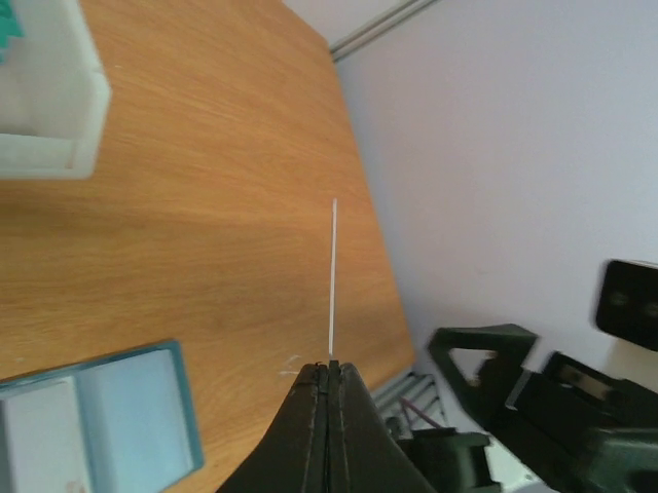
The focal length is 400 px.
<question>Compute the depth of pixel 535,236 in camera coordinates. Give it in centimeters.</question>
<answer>69.0</answer>
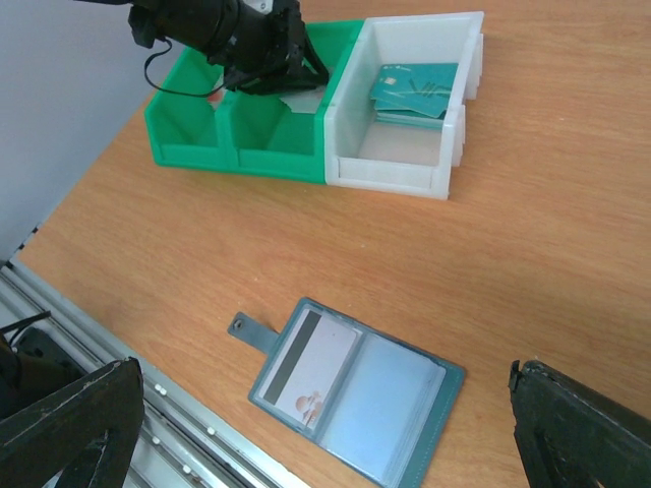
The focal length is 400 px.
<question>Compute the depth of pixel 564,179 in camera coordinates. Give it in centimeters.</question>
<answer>35.6</answer>
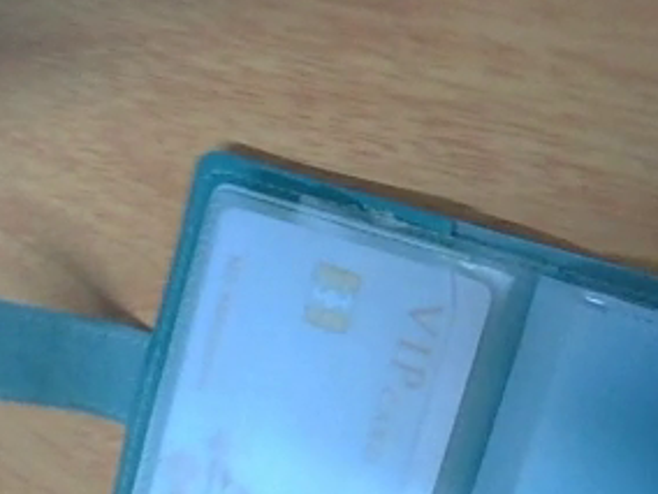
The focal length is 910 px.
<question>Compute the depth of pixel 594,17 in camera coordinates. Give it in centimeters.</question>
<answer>15.7</answer>
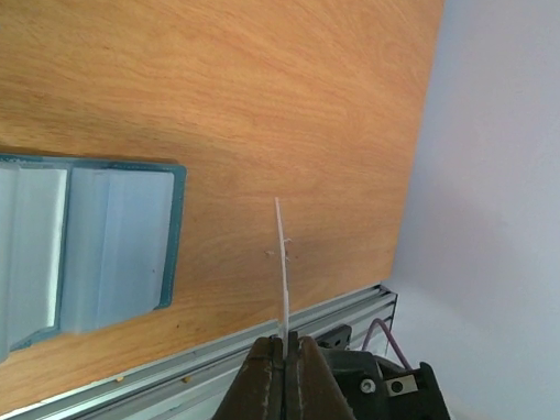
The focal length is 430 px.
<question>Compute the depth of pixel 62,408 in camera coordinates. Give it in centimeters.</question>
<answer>27.3</answer>
